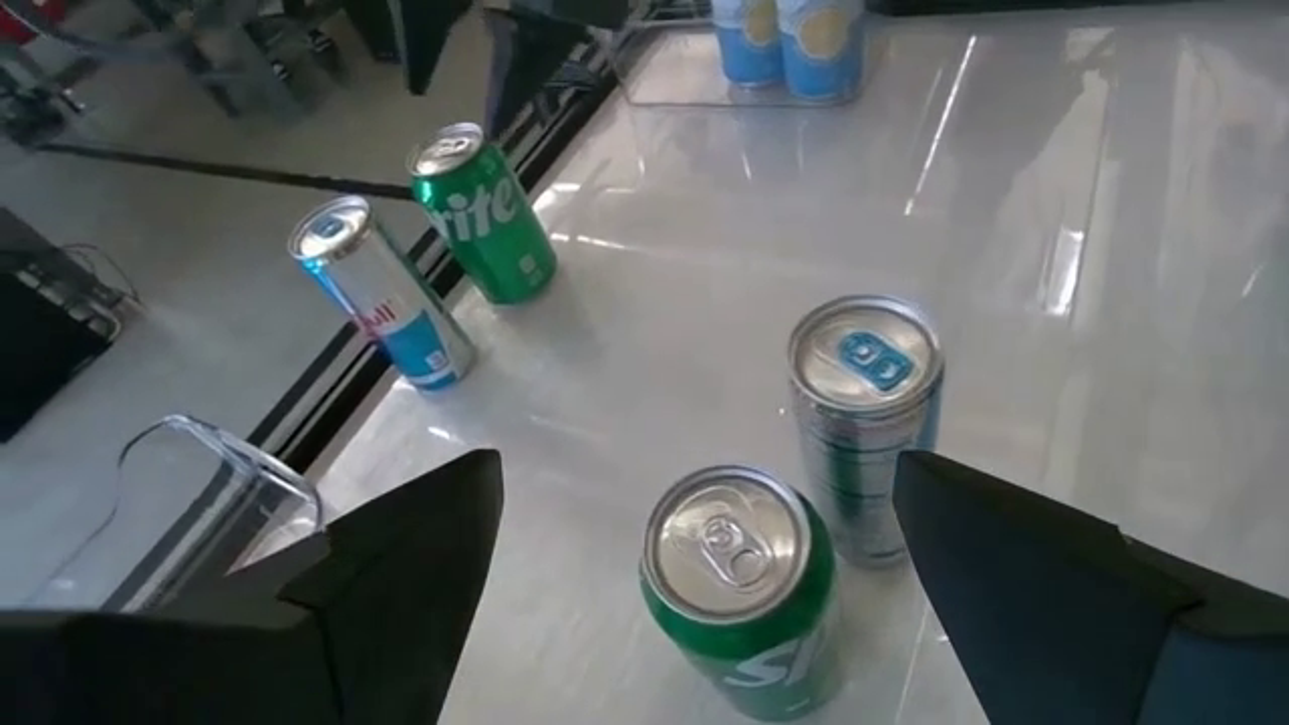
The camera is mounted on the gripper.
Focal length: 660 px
Measured across, the green can at <468, 190> comes to 6 centimeters.
Lengthwise, the soda can at <343, 248> comes in at around 14 centimeters.
Along its longest axis, the green can at <468, 190> measures 13 centimeters.
A grasp on the soda can at <343, 248> requires a jaw opening of about 5 centimeters.
